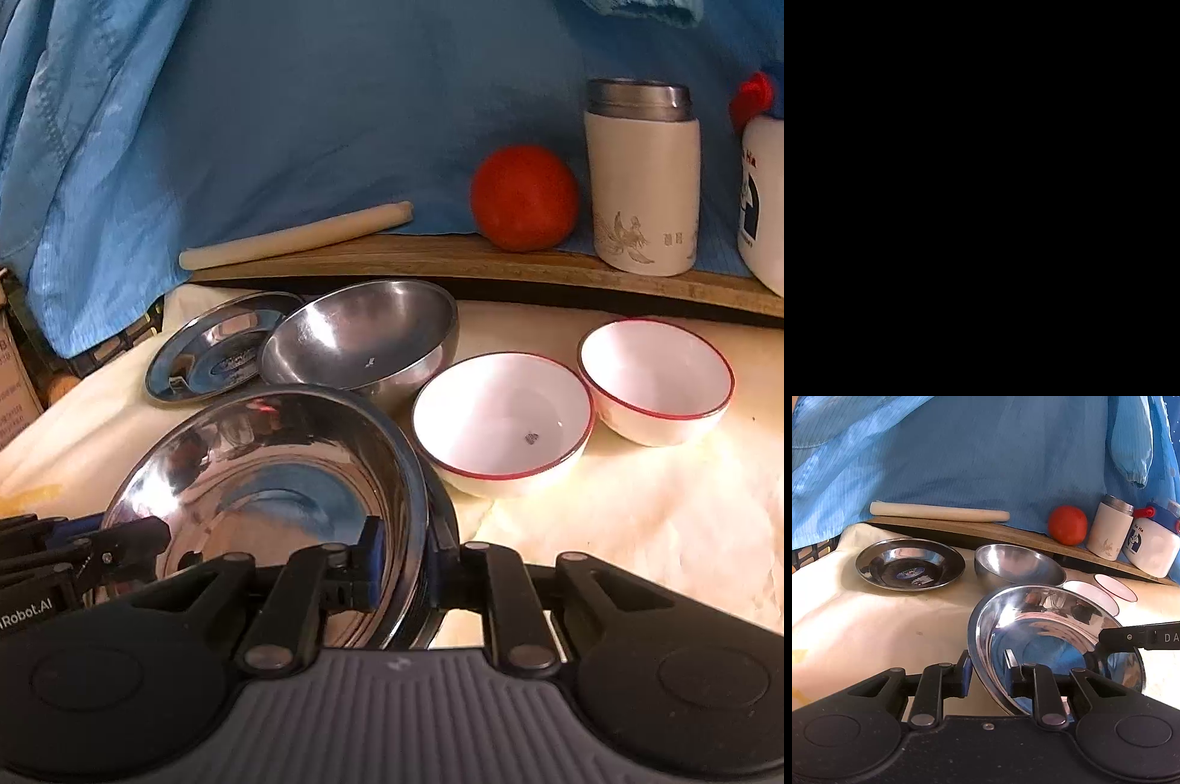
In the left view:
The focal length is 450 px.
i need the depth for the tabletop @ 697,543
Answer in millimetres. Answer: From the lens, the tabletop @ 697,543 is about 158 mm away.
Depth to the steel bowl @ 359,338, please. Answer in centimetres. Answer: Relative to the camera, the steel bowl @ 359,338 sits at a depth of 30.8 cm.
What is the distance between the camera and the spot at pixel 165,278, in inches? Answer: From the viewpoint of this photo, the spot at pixel 165,278 is 16.4 in away.
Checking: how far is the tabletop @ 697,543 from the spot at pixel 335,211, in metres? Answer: The real-world distance between the tabletop @ 697,543 and the spot at pixel 335,211 is approximately 0.371 m.
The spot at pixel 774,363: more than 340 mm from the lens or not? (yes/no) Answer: No
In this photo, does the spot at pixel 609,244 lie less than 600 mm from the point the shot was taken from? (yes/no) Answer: Yes
